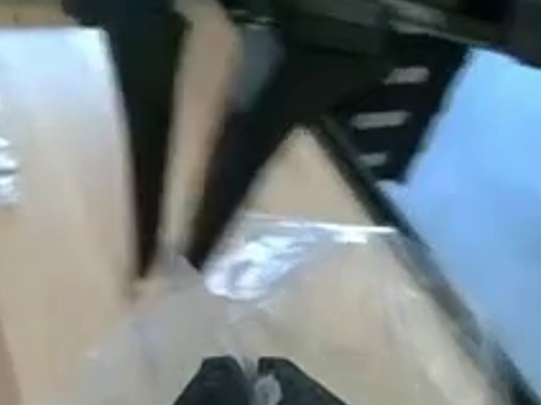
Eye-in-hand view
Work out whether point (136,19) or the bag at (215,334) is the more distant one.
the bag at (215,334)
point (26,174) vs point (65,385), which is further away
point (26,174)
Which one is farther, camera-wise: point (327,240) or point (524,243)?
point (524,243)
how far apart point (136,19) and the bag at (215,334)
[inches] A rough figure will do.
7 inches
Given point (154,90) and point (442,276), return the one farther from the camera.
point (442,276)
